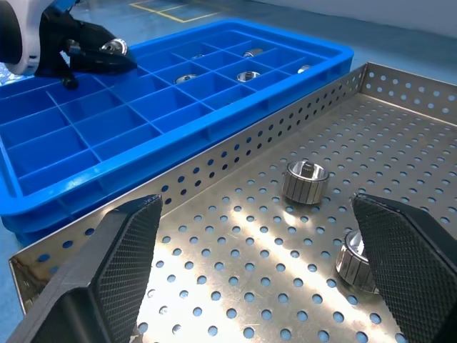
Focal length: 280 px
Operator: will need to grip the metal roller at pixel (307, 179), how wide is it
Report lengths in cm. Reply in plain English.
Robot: A grasp on the metal roller at pixel (307, 179) requires a jaw opening of about 3.6 centimetres.
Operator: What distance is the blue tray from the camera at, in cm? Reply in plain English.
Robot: In this image, the depth of the blue tray is roughly 27.8 centimetres.
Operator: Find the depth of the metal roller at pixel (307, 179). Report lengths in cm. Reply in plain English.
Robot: Looking through the camera, the metal roller at pixel (307, 179) is about 23.2 centimetres away.
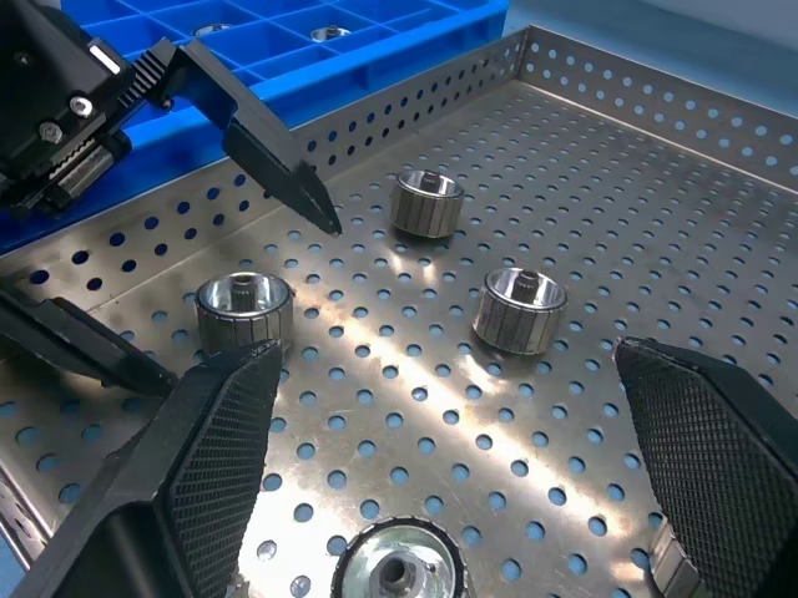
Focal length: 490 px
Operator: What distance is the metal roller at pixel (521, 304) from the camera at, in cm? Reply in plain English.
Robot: In this image, the depth of the metal roller at pixel (521, 304) is roughly 20.2 centimetres.
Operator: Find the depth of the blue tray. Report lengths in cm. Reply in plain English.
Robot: Looking through the camera, the blue tray is about 27.1 centimetres away.
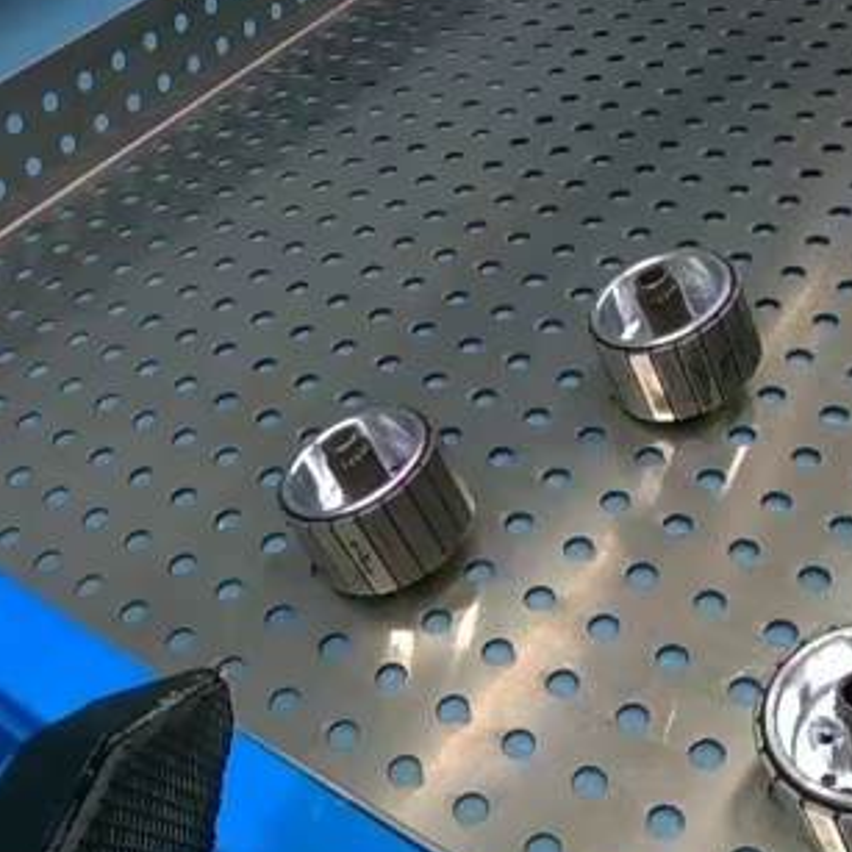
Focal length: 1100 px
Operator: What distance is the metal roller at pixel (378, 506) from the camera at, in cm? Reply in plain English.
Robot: In this image, the depth of the metal roller at pixel (378, 506) is roughly 23.3 centimetres.
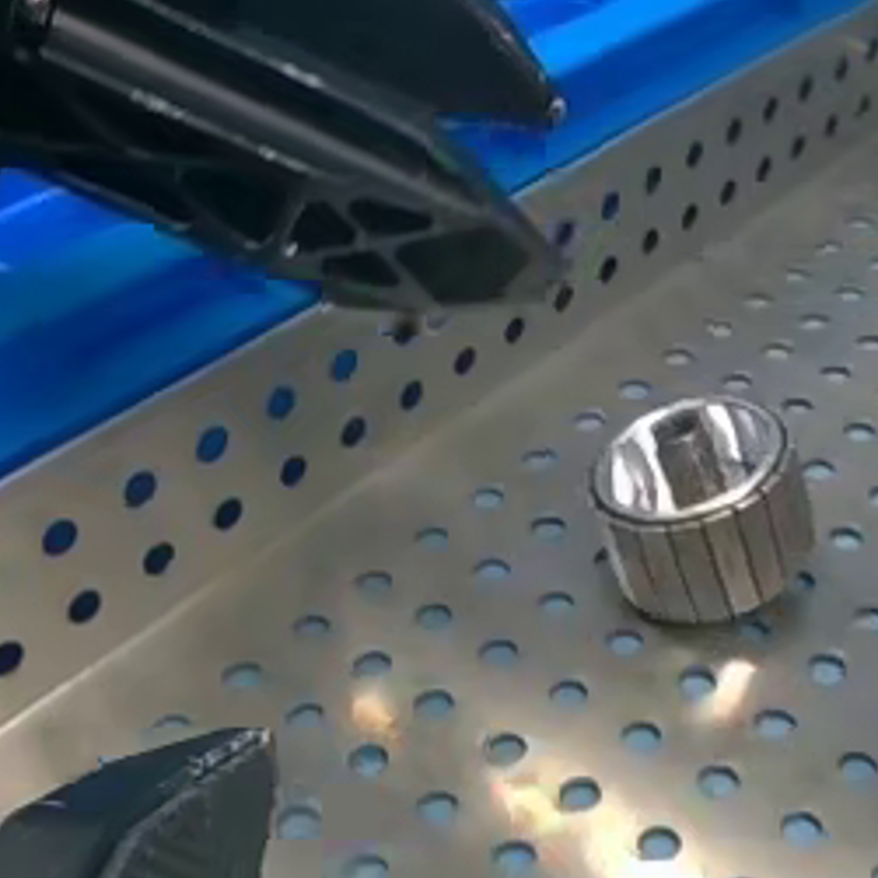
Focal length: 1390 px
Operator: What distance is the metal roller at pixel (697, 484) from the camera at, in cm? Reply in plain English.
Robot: In this image, the depth of the metal roller at pixel (697, 484) is roughly 25.6 centimetres.
